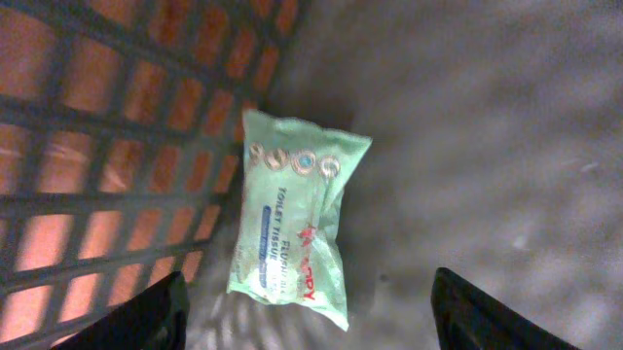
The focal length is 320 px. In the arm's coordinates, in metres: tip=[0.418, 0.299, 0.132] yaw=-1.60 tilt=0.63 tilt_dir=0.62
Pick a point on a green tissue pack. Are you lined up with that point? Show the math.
Green tissue pack: pixel (296, 228)
Going straight down, the gripper lands at: (380, 237)
Error right in the image ≈ -0.037 m
Error up in the image ≈ 0.007 m
Image right, in the arm's axes = (cos(yaw), sin(yaw)) = (cos(-1.60), sin(-1.60)) = (-0.029, -1.000)
Image up, in the arm's axes = (-sin(yaw), cos(yaw)) = (1.000, -0.029)
Move = error right × image right + error up × image up = -0.037 × (-0.029, -1.000) + 0.007 × (1.000, -0.029) = (0.008, 0.037) m
New position = tip + move = (0.418, 0.299) + (0.008, 0.037) = (0.426, 0.336) m
Length of the move = √(0.008² + 0.037²) = 0.038 m
Lined up (within 0.02 m)? 0.038 ≥ 0.02, so no
